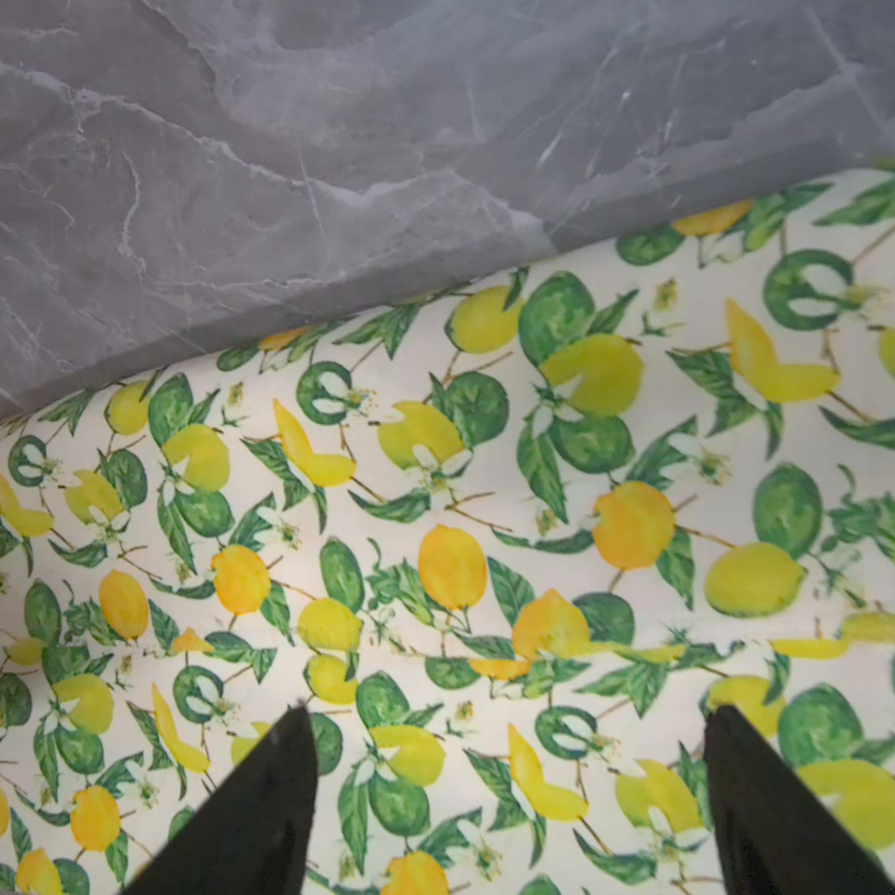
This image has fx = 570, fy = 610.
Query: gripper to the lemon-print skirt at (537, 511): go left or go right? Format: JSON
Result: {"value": "right"}
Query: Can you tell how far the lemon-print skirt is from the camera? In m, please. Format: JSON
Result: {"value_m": 0.17}
